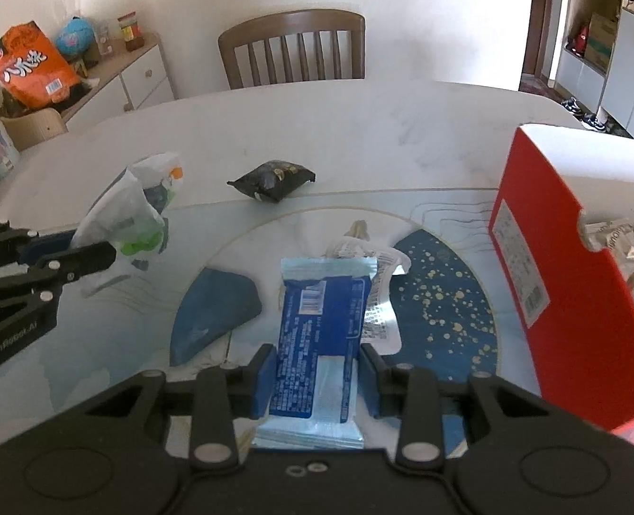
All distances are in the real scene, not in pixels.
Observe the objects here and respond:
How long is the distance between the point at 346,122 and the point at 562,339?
0.35 meters

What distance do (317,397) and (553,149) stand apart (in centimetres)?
23.0

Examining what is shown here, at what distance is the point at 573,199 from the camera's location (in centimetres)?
14.2

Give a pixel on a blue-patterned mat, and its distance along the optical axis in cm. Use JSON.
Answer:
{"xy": [445, 286], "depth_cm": 23.8}

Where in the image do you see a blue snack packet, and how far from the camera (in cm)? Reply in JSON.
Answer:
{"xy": [321, 320], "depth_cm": 12.5}

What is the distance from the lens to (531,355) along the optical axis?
0.624ft

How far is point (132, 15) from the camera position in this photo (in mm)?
695

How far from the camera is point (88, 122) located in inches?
21.65

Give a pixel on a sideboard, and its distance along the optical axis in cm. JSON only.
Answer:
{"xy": [137, 78], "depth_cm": 71.9}

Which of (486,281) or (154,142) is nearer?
(486,281)

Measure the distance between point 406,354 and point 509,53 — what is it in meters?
1.21

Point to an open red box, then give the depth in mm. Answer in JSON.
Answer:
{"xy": [563, 277], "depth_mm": 156}

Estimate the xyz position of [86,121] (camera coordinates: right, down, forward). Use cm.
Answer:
(-49.2, -29.1, 54.1)

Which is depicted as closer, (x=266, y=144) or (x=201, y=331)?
(x=201, y=331)

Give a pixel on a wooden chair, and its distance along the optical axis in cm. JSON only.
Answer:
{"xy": [294, 22], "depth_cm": 79.1}

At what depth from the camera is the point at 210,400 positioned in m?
0.07

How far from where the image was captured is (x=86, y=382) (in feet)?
0.68

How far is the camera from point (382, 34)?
86.6 centimetres

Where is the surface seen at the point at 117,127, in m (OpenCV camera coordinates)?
(-0.341, -0.223, 0.463)

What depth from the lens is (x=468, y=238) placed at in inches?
10.45

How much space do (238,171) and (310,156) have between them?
8.1 centimetres

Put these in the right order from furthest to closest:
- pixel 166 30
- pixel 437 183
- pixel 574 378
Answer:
1. pixel 166 30
2. pixel 437 183
3. pixel 574 378

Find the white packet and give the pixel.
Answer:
(122, 225)
